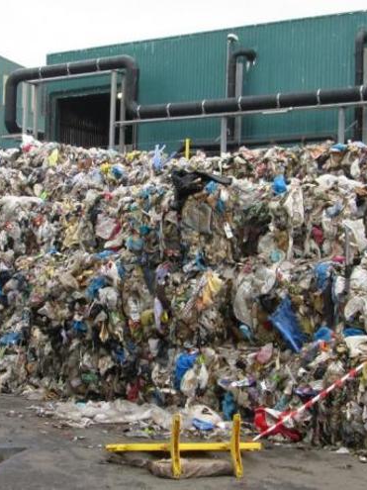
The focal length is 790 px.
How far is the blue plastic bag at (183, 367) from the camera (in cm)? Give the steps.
Edge pixels: (195, 351), (175, 389)
Actual span ~ 42.8 cm
Span in pixels = sqrt((195 - 175)**2 + (389 - 351)**2) = 43 px
Depth = focal length * actual span / span in pixels = 790 * 42.8 / 43 = 786.3 cm
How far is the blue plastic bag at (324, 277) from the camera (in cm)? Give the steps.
Edge pixels: (323, 261), (323, 290)
Actual span ~ 28.5 cm
Span in pixels = 290 - 261 = 29 px
Depth = focal length * actual span / span in pixels = 790 * 28.5 / 29 = 776.4 cm
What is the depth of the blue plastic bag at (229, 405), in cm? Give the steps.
Edge pixels: (228, 391), (228, 420)
Actual span ~ 28.4 cm
Span in pixels = 420 - 391 = 29 px
Depth = focal length * actual span / span in pixels = 790 * 28.4 / 29 = 773.7 cm
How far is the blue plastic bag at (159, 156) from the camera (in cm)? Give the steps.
Edge pixels: (158, 144), (158, 170)
Actual span ~ 39.0 cm
Span in pixels = 170 - 144 = 26 px
Depth = focal length * actual span / span in pixels = 790 * 39.0 / 26 = 1185.0 cm
